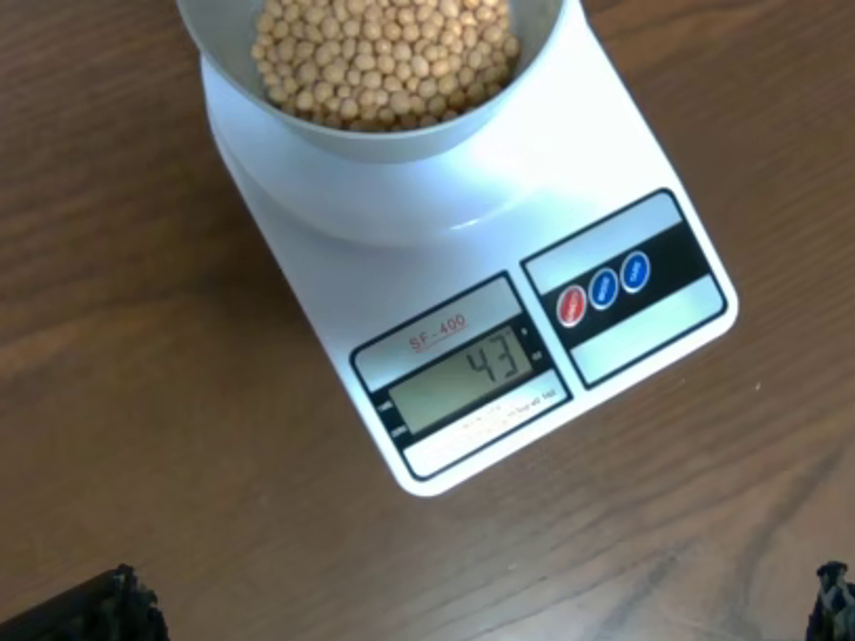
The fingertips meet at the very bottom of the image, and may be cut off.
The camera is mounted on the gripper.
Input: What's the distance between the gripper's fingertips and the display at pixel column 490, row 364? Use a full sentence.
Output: From the end effector fingertips to the display at pixel column 490, row 364 it is 17 cm.
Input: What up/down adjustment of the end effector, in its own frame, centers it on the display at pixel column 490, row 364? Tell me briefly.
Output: The gripper should go 4 cm down.
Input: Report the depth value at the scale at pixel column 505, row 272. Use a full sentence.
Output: The scale at pixel column 505, row 272 has a depth from the camera of 26 cm.
